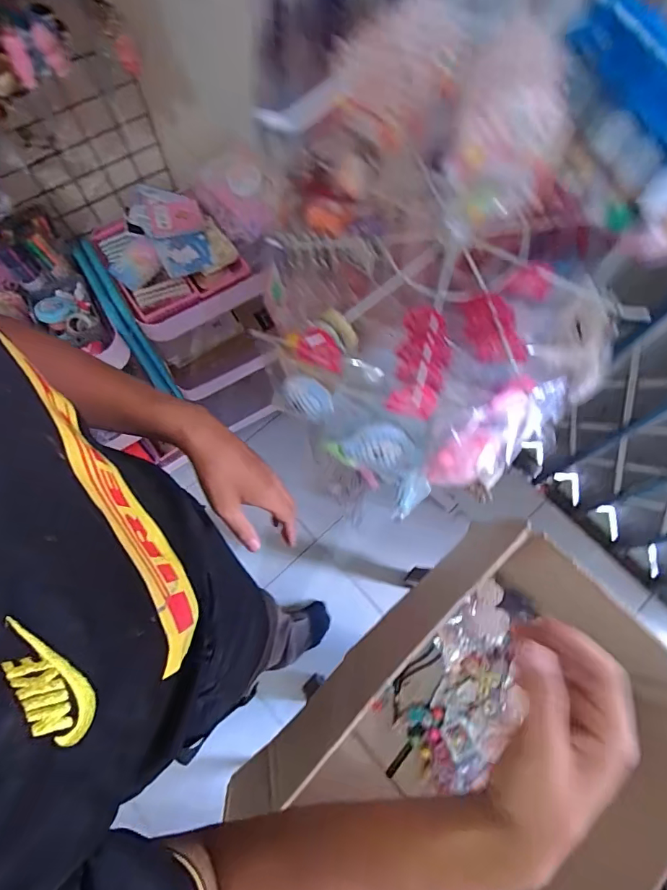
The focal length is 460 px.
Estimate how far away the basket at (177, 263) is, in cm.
89.5
